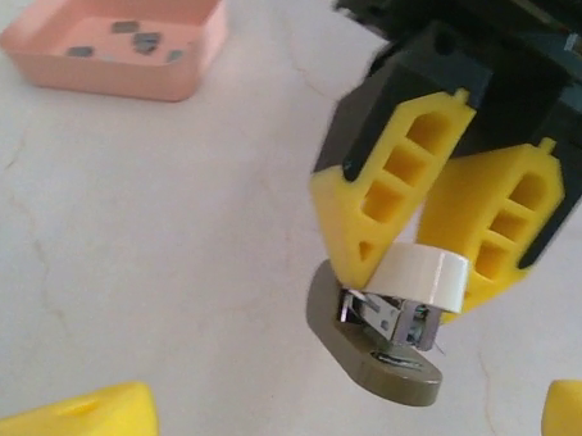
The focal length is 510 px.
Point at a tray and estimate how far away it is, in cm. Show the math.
Location: (110, 69)
Edges: (6, 27), (222, 46)
Apparent span = √((222 - 6)² + (46 - 27)²) = 217 px
Actual span ≈ 19.4 cm
Distance = focal length · actual span / apparent span = 510 · 19.4 / 217 = 45.6 cm
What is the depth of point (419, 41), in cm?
13.0
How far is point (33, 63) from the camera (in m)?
0.44
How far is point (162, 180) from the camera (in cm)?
39.3
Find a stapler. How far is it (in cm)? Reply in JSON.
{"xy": [390, 321], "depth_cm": 14.0}
